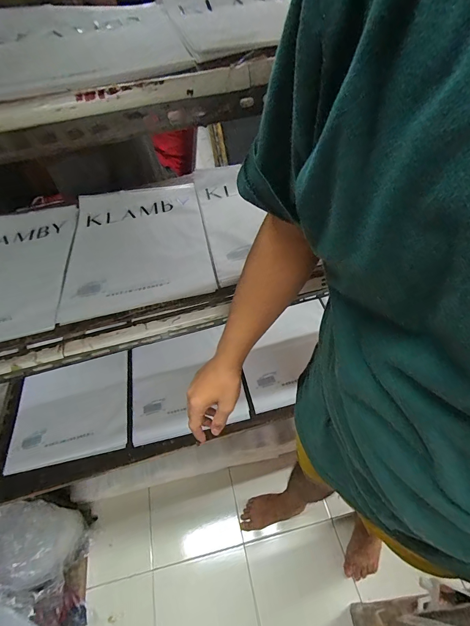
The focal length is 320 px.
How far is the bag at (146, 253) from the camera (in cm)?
70.8
